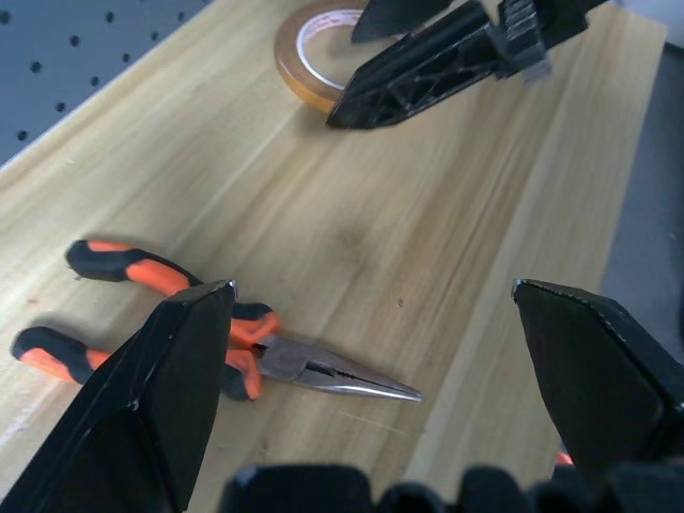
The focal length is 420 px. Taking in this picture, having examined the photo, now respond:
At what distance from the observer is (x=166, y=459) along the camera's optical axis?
6.6 cm

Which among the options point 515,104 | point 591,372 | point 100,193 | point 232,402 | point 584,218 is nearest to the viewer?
point 591,372

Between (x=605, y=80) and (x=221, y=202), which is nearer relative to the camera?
(x=221, y=202)

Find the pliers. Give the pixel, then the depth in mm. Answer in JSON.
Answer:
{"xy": [245, 362], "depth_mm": 165}

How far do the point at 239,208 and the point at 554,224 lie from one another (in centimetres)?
17.3

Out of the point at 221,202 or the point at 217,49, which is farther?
the point at 217,49

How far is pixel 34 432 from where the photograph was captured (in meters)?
0.160

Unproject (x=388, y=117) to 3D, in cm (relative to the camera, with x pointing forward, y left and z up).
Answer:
(18.0, -2.0, 6.0)

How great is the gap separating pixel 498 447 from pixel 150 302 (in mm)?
163

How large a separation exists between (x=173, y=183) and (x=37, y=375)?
4.14 inches

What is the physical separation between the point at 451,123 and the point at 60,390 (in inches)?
9.69

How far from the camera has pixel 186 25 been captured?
0.888 ft

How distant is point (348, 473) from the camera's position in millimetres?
47

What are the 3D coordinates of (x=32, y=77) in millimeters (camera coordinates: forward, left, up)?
(202, 151, 88)

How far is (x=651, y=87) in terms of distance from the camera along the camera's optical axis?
1.011 ft

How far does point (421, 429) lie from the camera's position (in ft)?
0.581

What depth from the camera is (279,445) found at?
168 mm

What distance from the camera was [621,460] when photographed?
0.067 meters
